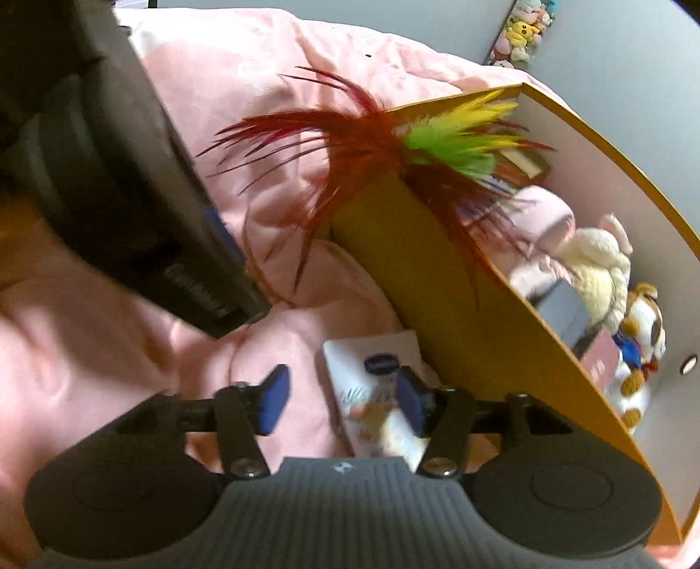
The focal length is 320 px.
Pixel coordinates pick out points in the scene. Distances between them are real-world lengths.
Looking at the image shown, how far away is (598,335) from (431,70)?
1.711 ft

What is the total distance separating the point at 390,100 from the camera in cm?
23.1

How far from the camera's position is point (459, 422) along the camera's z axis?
3.09 inches

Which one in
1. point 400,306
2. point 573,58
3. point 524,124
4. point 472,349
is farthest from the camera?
point 573,58

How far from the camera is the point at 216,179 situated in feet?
0.611

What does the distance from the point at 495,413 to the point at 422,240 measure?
81 millimetres

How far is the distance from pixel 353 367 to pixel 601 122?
2.137 m

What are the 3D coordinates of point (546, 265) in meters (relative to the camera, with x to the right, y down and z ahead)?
(0.113, -0.017, 0.159)

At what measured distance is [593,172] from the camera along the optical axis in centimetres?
21.1

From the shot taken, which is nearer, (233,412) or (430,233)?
(233,412)

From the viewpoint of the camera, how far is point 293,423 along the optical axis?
0.172 m

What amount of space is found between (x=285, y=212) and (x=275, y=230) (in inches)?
0.60

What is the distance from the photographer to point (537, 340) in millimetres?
107

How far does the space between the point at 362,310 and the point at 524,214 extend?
11.4cm

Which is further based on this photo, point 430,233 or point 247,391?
point 430,233

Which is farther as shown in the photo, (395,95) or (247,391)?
(395,95)

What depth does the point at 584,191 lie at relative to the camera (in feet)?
0.749

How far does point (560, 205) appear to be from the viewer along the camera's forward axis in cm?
12.8

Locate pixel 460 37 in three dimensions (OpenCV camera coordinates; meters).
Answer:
(0.680, -1.517, 1.402)

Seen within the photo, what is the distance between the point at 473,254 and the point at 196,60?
193 millimetres

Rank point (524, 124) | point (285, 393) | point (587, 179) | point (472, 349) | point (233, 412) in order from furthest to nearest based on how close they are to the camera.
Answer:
point (524, 124) → point (587, 179) → point (472, 349) → point (285, 393) → point (233, 412)

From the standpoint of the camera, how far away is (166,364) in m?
0.162

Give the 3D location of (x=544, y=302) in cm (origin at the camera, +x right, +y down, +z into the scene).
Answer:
(10.6, 0.4, 15.2)
